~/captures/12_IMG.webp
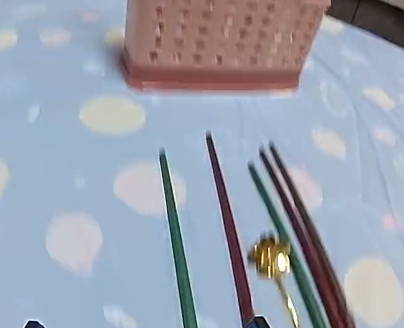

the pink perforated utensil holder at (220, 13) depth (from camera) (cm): 30
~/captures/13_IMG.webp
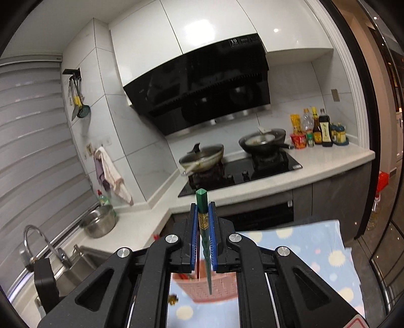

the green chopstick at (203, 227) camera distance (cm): 12
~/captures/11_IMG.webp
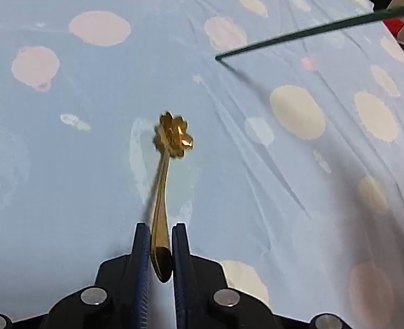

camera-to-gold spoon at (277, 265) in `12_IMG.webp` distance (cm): 22
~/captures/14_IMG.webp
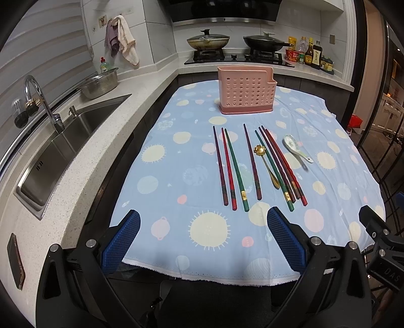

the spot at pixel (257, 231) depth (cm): 22
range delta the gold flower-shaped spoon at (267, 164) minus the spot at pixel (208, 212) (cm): 6
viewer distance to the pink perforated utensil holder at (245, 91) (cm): 41
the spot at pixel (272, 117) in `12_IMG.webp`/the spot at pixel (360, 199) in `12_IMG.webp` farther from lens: spot at pixel (272, 117) in `12_IMG.webp`
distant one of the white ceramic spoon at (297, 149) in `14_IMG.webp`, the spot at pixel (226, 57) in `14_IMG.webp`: spot at pixel (226, 57) in `14_IMG.webp`
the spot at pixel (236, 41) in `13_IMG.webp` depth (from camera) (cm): 63
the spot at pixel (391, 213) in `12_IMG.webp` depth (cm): 29
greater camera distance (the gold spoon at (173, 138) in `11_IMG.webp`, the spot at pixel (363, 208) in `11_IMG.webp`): spot at pixel (363, 208) in `11_IMG.webp`
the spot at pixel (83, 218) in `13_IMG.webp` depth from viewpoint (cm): 81
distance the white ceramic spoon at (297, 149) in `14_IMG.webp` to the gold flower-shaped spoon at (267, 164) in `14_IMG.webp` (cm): 10
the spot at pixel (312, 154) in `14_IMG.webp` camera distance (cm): 32
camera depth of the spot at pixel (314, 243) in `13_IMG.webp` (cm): 38
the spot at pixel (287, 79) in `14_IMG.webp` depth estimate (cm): 78
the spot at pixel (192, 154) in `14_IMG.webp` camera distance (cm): 36
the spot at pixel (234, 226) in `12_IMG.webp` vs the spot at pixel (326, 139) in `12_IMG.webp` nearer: spot at pixel (234, 226) in `12_IMG.webp`
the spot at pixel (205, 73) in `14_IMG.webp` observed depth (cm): 83
